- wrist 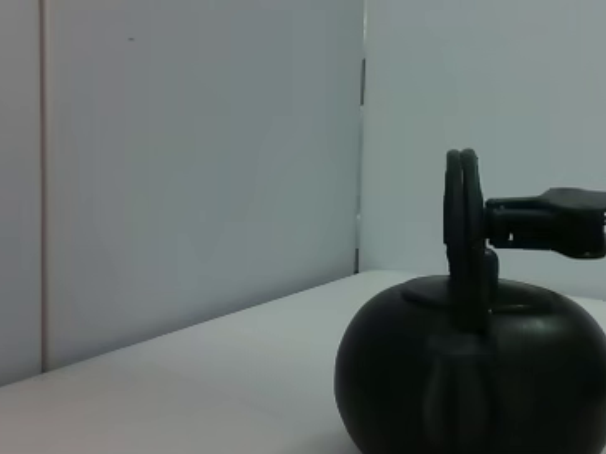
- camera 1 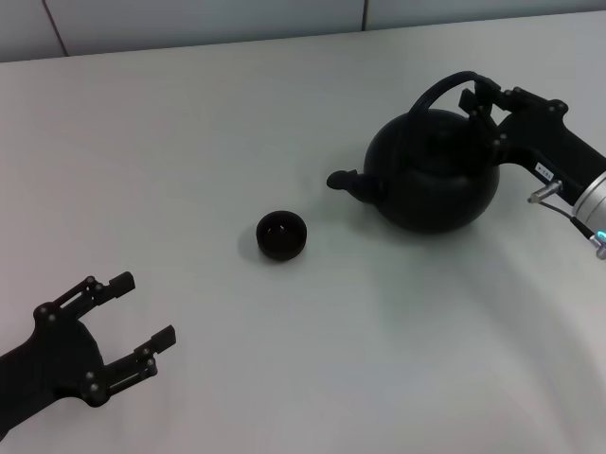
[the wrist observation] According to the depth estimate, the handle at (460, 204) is 44.8 centimetres from the camera.
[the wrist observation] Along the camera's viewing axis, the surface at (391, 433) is 45.3 centimetres out.
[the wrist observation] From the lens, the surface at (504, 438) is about 42.6 centimetres away.
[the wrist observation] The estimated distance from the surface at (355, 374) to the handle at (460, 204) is 9.3 centimetres.
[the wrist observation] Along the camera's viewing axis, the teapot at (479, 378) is 42.7 centimetres out.
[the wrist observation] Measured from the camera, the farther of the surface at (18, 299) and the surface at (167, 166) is the surface at (167, 166).
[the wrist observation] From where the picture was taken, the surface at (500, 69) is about 88.6 centimetres away.
